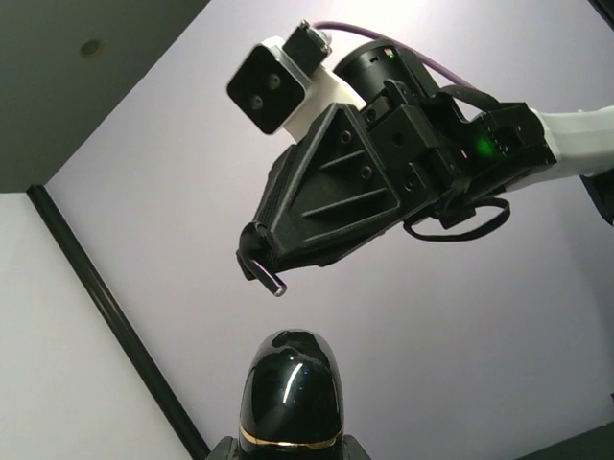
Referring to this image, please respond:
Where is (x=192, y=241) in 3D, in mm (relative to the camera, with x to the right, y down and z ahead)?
(-231, 22, 828)

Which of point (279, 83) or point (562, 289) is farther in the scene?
point (562, 289)

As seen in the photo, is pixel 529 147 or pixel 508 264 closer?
pixel 529 147

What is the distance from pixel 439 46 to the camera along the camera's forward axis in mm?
648

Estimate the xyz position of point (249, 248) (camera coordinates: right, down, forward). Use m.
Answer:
(-0.023, 0.007, 0.166)

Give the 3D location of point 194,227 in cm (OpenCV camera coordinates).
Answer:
(-22.6, -0.5, 82.4)

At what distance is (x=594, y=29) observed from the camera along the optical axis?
58.4 cm

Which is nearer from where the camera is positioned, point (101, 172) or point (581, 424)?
point (581, 424)

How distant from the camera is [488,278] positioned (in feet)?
2.196

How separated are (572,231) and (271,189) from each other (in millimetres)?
595

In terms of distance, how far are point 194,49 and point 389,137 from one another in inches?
27.23

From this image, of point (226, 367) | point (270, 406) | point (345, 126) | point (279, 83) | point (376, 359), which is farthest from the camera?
point (226, 367)

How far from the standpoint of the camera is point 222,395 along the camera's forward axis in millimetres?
848

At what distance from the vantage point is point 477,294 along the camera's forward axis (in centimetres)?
67.7

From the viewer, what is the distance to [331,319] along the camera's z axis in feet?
2.484

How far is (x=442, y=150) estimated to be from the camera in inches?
8.08

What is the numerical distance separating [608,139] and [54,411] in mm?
869

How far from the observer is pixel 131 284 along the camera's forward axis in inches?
34.94

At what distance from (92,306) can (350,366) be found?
567mm

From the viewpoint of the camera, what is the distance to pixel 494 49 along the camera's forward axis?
2.054ft

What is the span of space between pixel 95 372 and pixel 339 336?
485mm

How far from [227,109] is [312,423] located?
0.758m

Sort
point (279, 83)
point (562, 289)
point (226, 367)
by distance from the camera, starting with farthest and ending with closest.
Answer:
point (226, 367)
point (562, 289)
point (279, 83)
